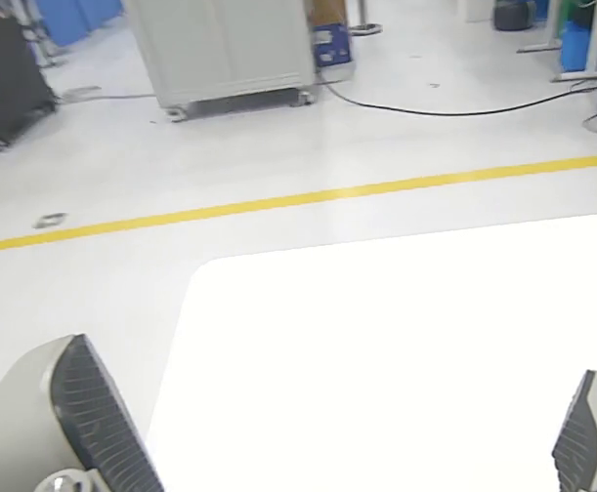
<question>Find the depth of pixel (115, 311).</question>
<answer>About 65.7 inches.</answer>
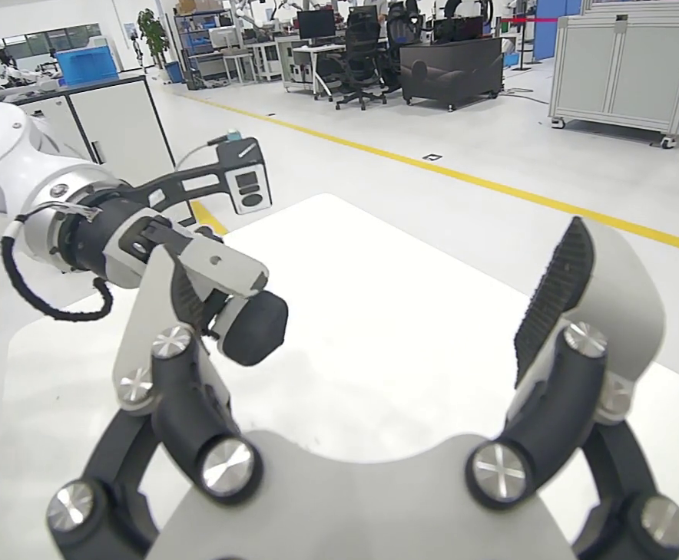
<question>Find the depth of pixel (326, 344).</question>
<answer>About 18.3 inches.</answer>
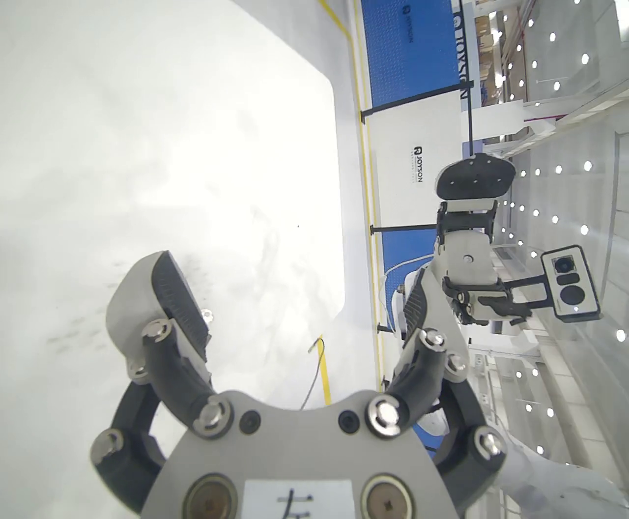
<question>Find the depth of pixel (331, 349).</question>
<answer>About 88.3 inches.</answer>
